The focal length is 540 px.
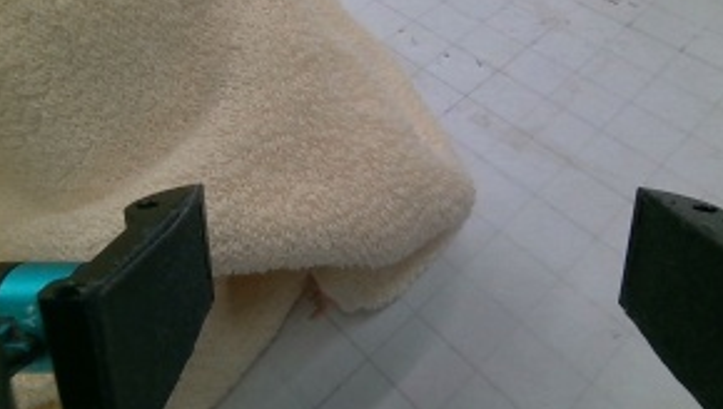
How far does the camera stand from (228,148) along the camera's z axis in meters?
0.130

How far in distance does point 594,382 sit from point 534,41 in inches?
5.60

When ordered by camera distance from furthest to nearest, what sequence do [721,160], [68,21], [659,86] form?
[659,86] > [721,160] > [68,21]

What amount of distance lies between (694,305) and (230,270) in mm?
95

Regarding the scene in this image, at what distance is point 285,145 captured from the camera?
132mm

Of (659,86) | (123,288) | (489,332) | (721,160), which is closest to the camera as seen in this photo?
(123,288)

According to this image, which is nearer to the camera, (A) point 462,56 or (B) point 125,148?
(B) point 125,148

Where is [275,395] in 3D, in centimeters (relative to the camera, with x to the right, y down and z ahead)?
(-2.4, 5.3, 15.2)

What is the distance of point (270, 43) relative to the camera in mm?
133

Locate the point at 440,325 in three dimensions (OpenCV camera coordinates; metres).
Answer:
(0.023, 0.035, 0.160)

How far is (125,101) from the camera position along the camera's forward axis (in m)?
0.127

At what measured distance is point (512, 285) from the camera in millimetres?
165

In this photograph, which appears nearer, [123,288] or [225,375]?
[123,288]

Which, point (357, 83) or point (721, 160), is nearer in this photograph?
point (357, 83)

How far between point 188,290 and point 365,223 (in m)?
0.055

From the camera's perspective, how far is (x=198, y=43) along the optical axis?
131 millimetres

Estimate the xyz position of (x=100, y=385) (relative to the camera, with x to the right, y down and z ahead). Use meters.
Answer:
(-0.031, 0.021, 0.065)

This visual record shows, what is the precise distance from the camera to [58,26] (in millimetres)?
115

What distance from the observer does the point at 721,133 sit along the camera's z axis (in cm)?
19.2

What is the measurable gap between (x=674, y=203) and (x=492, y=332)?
78mm

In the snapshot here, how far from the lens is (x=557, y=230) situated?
6.88 inches

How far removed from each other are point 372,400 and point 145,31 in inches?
4.36

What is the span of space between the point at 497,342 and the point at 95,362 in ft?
0.385
